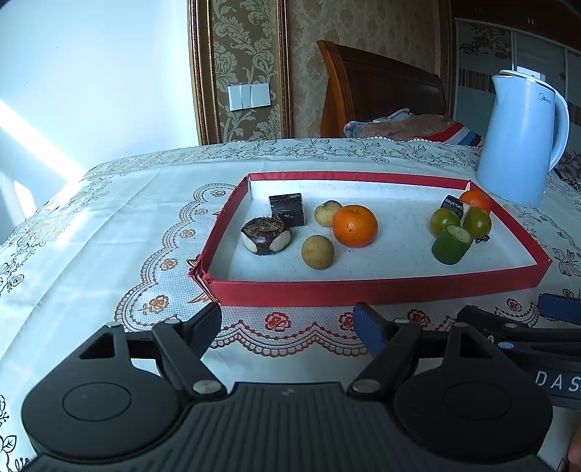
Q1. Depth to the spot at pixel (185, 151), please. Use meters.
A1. The camera is 0.59 meters from the spot at pixel (185, 151).

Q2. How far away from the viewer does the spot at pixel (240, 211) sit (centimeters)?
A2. 29 centimeters, roughly.

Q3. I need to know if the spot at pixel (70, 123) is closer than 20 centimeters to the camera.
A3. No.

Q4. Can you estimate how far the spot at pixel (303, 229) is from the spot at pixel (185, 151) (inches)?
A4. Estimated: 18 inches.

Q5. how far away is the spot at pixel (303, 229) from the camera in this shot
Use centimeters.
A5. Its depth is about 28 centimeters.

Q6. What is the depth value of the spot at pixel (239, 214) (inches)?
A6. I'd say 11 inches.

